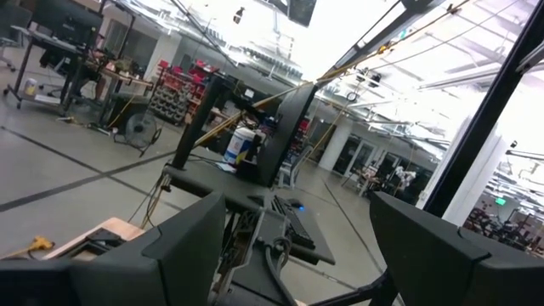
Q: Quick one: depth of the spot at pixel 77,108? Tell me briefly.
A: Around 13.0ft.
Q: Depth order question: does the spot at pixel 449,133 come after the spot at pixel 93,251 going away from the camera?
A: Yes.
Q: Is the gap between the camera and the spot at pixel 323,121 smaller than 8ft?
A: No.
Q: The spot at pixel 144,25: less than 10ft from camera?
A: No.
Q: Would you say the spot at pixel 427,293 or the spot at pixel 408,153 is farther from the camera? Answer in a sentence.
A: The spot at pixel 408,153 is the more distant one.
